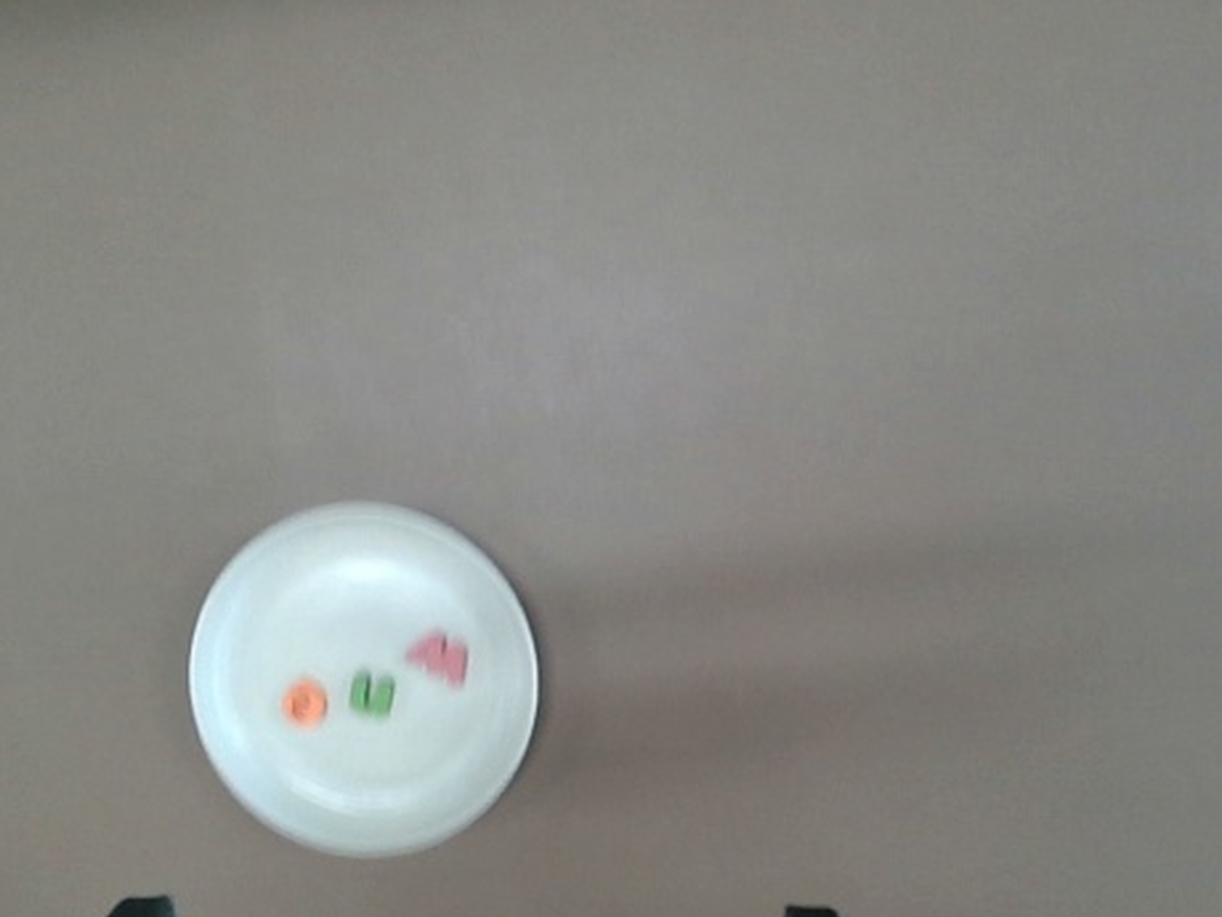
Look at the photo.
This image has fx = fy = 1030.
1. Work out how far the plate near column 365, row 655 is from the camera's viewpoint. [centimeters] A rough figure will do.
The camera is 60 centimeters from the plate near column 365, row 655.
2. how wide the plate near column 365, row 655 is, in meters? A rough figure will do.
Somewhere near 0.20 meters.
